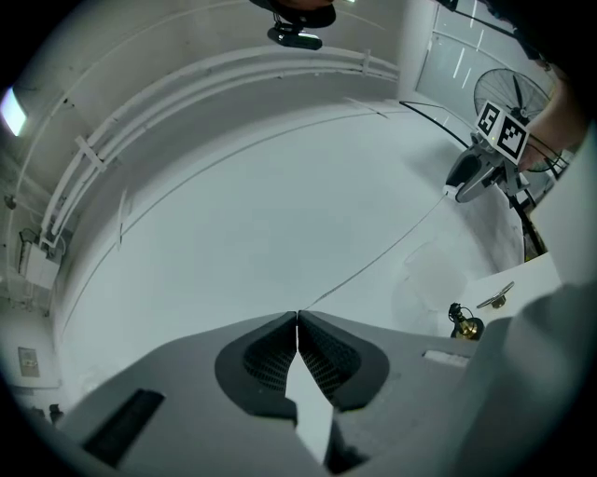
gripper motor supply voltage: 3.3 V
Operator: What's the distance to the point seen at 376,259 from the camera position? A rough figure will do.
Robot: 51 centimeters.
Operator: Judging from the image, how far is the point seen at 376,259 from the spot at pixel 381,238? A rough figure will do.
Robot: 10 centimeters.
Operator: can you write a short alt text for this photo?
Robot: fisheye view from a gripper in a pale room, with a hand holding another gripper that has black and white markers on it.
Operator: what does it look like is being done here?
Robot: it looks like two grippers are being used to handle a thin string or cord, though the exact goal isn't clear.
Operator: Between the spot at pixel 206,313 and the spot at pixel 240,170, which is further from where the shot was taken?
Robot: The spot at pixel 240,170.
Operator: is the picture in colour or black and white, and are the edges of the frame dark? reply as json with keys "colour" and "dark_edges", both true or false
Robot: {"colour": true, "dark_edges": true}
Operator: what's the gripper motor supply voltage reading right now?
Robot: the gripper motor supply voltage reads 3.3 V.
